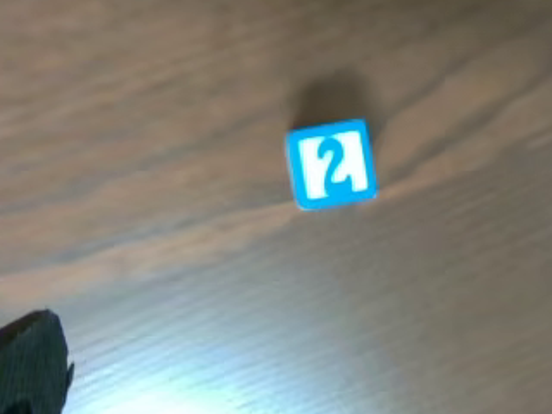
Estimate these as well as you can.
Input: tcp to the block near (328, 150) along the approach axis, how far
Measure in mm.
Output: 117
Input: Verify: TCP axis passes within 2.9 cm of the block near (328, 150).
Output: Yes.
